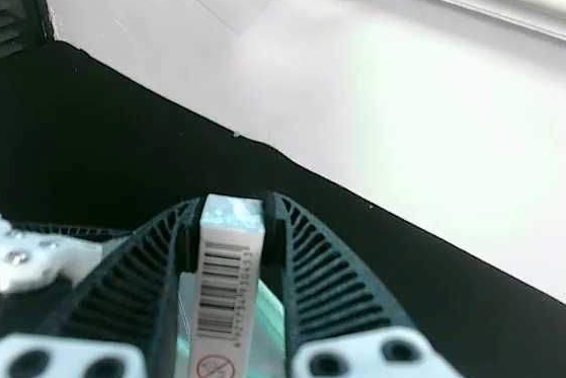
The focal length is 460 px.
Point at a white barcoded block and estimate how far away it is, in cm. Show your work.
Position in the image: (222, 285)
Endpoints: (196, 287), (256, 293)
Size in pixels = sqrt((256 - 196)^2 + (293 - 287)^2) = 60 px
True size ≈ 1.6 cm
Depth = focal length * true size / size in pixels = 460 * 1.6 / 60 = 12.3 cm
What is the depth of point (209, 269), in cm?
12.1
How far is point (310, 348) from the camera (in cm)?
7.8
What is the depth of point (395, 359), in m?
0.076
